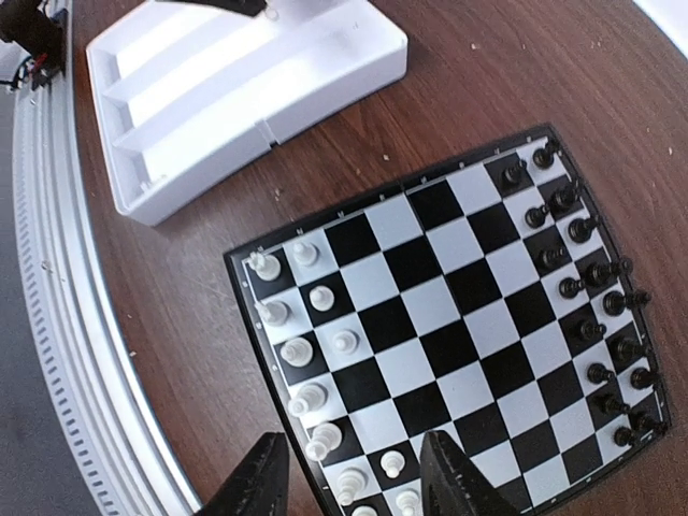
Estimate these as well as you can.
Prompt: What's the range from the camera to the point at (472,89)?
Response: 29 cm.

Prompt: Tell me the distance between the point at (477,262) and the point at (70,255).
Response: 38 cm.

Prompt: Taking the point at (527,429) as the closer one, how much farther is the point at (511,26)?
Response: 8 cm.

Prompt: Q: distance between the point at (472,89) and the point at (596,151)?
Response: 12 cm.

